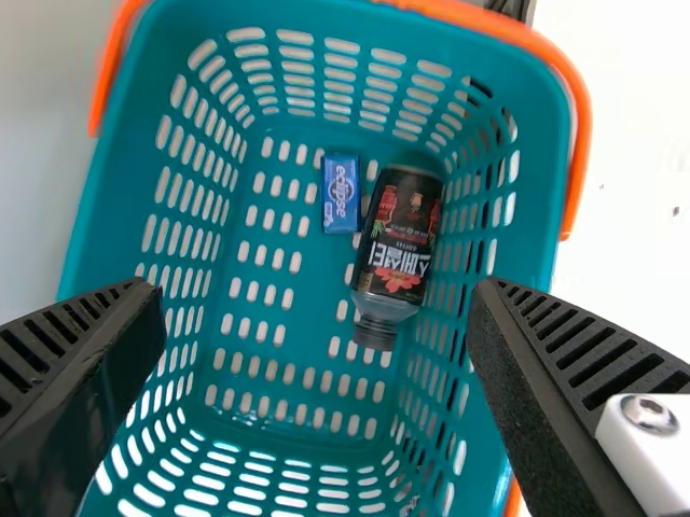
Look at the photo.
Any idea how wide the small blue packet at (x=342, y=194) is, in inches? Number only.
1.4

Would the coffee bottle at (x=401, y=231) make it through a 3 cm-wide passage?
no

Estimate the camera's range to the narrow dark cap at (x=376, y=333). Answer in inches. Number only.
14.6

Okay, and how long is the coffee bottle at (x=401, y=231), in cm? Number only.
16.0

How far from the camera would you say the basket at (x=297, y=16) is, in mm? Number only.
273

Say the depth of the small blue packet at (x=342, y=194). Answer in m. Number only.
0.401

